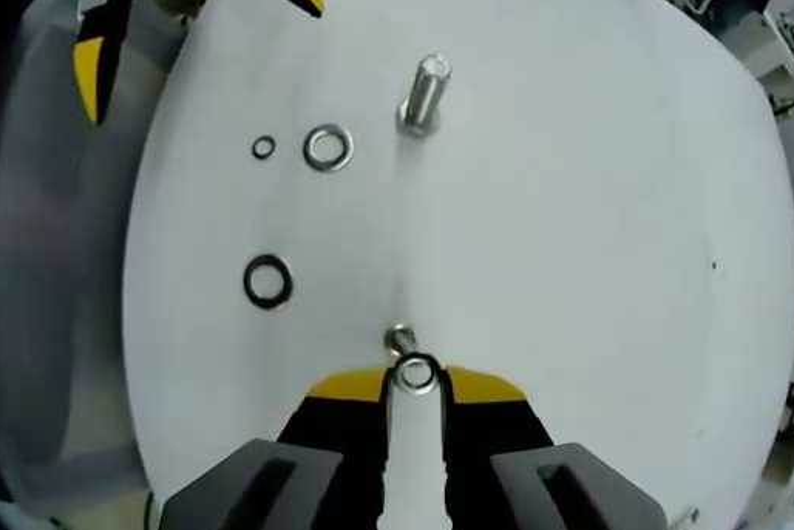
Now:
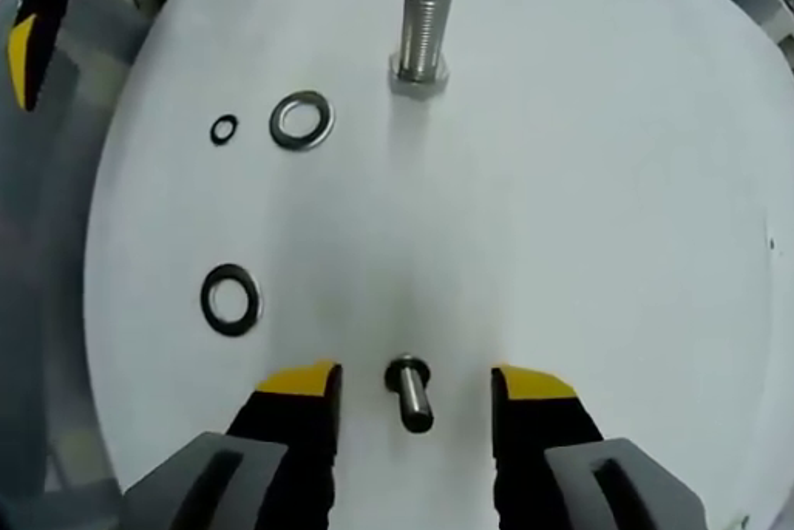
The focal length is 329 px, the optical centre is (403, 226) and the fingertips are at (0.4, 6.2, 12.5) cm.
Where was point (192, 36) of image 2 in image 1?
[230, 59]
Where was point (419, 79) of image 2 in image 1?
[420, 126]
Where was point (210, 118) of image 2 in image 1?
[251, 136]
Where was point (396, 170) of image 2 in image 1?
[400, 195]
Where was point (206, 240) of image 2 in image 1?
[248, 234]
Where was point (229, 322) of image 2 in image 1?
[266, 298]
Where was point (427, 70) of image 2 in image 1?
[427, 120]
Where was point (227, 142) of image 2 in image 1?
[266, 158]
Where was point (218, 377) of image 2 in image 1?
[251, 343]
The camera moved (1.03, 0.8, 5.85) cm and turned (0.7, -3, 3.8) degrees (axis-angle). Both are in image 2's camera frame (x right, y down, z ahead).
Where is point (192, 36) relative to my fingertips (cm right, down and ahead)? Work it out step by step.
Same point in image 1: (230, 59)
Lens distortion: too large to triangulate
Depth by eye: about 17.2 cm
Right of the camera: about -15.3 cm
Down from the camera: about -13.8 cm
Offset = (right, down, depth) - fingertips = (-15.3, -13.8, 17.2) - (0.4, 6.2, 12.5) = (-15.7, -20.0, 4.7) cm
If I closed now, would that point be between the fingertips? no
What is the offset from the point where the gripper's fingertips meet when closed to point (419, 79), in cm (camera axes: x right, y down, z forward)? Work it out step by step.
Same point in image 1: (420, 126)
Lens distortion: too large to triangulate
Depth by eye: about 15.4 cm
Right of the camera: about 0.8 cm
Down from the camera: about -7.4 cm
Offset = (right, down, depth) - fingertips = (0.8, -7.4, 15.4) - (0.4, 6.2, 12.5) = (0.4, -13.6, 2.9) cm
If I closed now, would that point be between the fingertips? no
